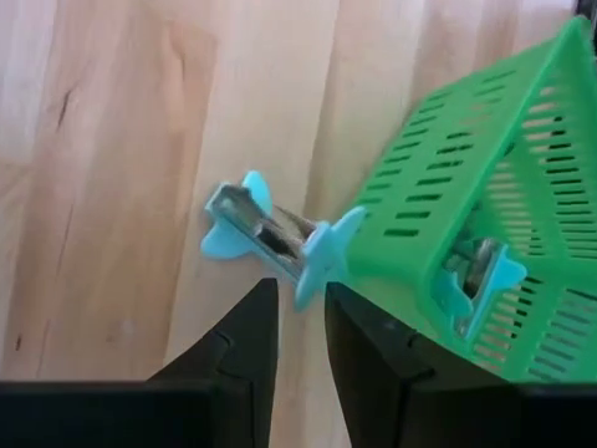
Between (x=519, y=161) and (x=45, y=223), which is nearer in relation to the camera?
(x=45, y=223)

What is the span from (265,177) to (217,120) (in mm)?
25

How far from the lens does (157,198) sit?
0.371 feet

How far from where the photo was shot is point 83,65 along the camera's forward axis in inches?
3.82

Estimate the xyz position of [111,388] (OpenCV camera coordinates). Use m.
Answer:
(-0.017, 0.015, 0.034)

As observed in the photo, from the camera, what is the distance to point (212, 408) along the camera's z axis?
0.115 ft

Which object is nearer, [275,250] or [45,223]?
[45,223]

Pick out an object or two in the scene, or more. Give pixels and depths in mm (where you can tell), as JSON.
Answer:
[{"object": "green basket", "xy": [511, 237]}, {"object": "blue staple remover", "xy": [269, 240], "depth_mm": 125}]

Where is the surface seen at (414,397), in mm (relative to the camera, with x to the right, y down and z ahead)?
(16, 24, 57)

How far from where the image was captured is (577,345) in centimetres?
20.5

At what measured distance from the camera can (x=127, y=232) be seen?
0.357ft

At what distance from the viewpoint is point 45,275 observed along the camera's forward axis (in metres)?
0.097

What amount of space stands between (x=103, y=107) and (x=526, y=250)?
22.6 cm

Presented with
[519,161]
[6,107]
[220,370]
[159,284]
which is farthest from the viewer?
[519,161]

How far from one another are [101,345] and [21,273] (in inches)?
1.15

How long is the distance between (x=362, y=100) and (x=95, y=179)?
0.340 ft

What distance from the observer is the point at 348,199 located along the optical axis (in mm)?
161

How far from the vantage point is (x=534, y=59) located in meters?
0.136
